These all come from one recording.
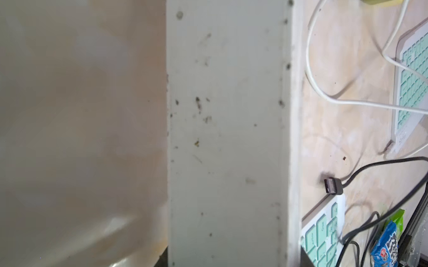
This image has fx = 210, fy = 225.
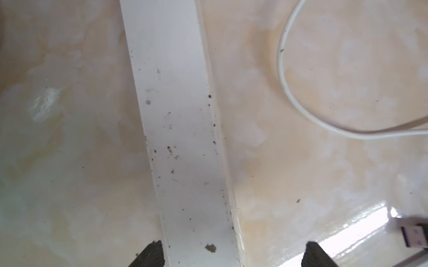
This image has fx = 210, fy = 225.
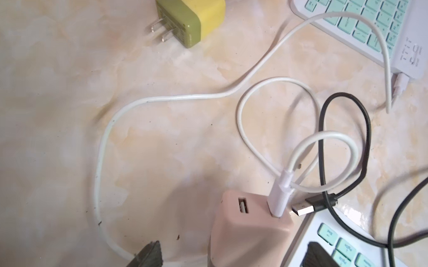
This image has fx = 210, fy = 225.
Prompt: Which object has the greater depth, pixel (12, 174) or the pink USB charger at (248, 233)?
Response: pixel (12, 174)

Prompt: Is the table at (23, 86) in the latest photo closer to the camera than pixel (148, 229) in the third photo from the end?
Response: no

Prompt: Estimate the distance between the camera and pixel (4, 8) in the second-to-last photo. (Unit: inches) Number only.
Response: 6.0

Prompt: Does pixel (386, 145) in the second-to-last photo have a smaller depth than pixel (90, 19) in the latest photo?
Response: yes

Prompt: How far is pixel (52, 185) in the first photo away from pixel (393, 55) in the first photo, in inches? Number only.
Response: 13.1

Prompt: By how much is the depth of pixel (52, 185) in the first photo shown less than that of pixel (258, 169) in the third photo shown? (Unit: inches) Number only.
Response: 3.4

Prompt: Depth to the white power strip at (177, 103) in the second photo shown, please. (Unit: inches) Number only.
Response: 4.8

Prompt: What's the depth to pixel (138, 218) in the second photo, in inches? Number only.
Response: 5.8

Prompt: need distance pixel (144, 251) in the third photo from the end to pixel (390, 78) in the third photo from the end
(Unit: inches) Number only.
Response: 12.4

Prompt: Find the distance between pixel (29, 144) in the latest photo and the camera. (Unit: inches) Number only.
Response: 6.3

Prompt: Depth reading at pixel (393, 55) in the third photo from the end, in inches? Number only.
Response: 9.4

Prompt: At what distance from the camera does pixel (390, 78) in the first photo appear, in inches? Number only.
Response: 9.7

